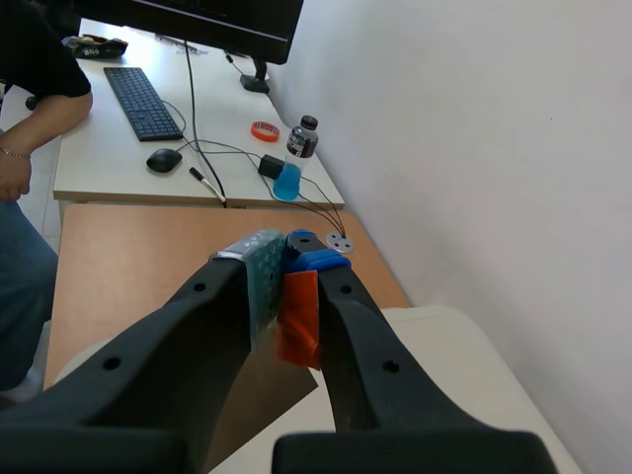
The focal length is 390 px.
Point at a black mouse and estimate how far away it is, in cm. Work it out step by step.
Position in the image: (165, 158)
Edges: (155, 151), (173, 169)
Apparent span = √((173 − 155)² + (169 − 151)²) = 25 px
Real span ≈ 6.1 cm
Depth = focal length × real span ÷ apparent span = 390 × 6.1 ÷ 25 = 95.2 cm
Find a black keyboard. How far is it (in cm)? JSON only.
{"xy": [152, 122], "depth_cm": 103.2}
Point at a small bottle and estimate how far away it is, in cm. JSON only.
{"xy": [303, 137], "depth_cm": 89.1}
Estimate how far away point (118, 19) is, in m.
1.021
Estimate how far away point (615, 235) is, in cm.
53.3
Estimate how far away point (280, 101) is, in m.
1.511
